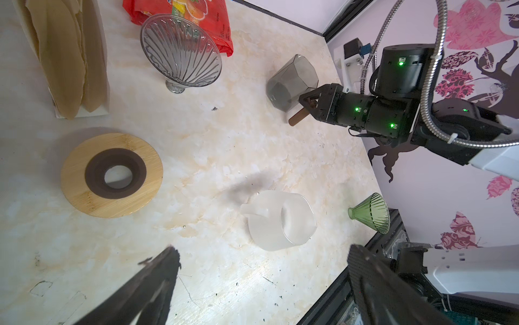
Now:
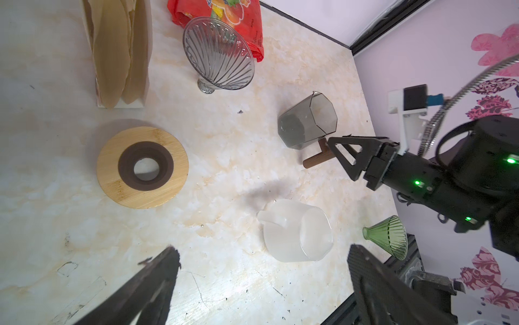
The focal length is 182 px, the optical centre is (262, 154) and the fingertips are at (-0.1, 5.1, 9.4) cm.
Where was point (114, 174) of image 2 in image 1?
[81, 185]
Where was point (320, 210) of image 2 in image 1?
[300, 195]
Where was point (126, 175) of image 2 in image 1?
[96, 185]
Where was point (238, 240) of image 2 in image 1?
[223, 236]
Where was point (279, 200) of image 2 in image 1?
[262, 192]
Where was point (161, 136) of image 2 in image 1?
[129, 141]
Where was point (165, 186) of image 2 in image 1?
[139, 191]
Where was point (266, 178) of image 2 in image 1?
[247, 172]
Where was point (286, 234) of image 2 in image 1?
[269, 224]
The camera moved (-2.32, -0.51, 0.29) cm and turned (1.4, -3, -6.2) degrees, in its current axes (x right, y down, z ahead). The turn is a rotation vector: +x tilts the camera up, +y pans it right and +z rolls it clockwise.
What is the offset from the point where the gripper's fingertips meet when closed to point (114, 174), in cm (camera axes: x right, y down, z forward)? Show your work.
Same point in image 1: (81, 185)
Lens distortion: small
Without the rotation = (81, 185) rotated by (-1.4, 3, 6.2) degrees = (96, 170)
Parallax in x = 96 − 114 = -18 px
Pixels from centre = 96 − 262 = -166 px
Depth = (focal length × move right − pixels from centre × move ahead) ÷ parallax = (182 × (-2.32) − (-166) × 0.29) ÷ (-18) = (-422.24 − (-48.14)) ÷ (-18) = -374.1 ÷ (-18) = 20.8 cm
Right of the camera ≈ -17.1 cm
Down from the camera ≈ 2.1 cm
Offset = (right, down, depth) − fingertips = (-17.1, 2.1, 20.8) − (-0.1, 5.1, 9.4) = (-17.0, -3.0, 11.4) cm
Between the fingers? no
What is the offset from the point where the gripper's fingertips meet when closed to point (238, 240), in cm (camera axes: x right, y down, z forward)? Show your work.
Same point in image 1: (223, 236)
Lens distortion: small
Without the rotation = (223, 236) rotated by (-1.4, 3, 6.2) degrees = (224, 236)
Parallax in x = 224 − 238 = -14 px
Pixels from centre = 224 − 262 = -38 px
Depth = (focal length × move right − pixels from centre × move ahead) ÷ parallax = (182 × (-2.32) − (-38) × 0.29) ÷ (-14) = (-422.24 − (-11.02)) ÷ (-14) = -411.22 ÷ (-14) = 29.4 cm
Right of the camera ≈ -3.9 cm
Down from the camera ≈ 12.9 cm
Offset = (right, down, depth) − fingertips = (-3.9, 12.9, 29.4) − (-0.1, 5.1, 9.4) = (-3.8, 7.8, 20.0) cm
Between the fingers? no
